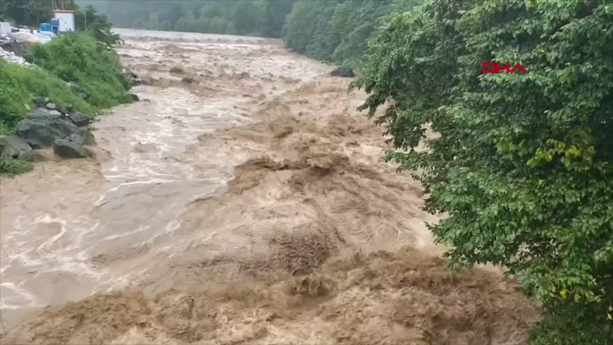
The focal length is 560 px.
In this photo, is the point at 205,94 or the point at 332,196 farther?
the point at 205,94

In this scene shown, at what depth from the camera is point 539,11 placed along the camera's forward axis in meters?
6.09

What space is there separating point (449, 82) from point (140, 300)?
5.91 meters

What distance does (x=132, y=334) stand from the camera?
8.17 meters

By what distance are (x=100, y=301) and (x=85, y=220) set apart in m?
2.97

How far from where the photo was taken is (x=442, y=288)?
9320 mm

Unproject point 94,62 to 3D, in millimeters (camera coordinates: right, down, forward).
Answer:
(-9085, -4712, 24109)

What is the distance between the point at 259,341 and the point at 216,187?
589cm

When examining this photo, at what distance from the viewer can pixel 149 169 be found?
48.1 ft

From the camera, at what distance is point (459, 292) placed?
363 inches

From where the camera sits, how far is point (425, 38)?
27.8ft

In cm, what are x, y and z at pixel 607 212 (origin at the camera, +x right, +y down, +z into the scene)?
(265, 35, 495)

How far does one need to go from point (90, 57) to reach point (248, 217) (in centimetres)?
1618

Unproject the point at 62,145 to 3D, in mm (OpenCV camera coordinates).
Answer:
(-6291, -698, 14492)

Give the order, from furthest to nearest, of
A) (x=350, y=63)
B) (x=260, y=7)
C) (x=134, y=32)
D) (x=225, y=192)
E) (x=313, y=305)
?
(x=260, y=7), (x=134, y=32), (x=350, y=63), (x=225, y=192), (x=313, y=305)

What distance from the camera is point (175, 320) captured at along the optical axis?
8.53 m

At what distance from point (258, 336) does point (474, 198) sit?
396cm

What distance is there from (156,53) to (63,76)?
20.3m

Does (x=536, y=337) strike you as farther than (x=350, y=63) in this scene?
No

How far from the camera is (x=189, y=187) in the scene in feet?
44.0

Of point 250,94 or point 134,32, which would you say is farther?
point 134,32

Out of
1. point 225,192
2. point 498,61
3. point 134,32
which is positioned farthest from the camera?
point 134,32

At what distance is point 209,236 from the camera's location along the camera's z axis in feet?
35.9
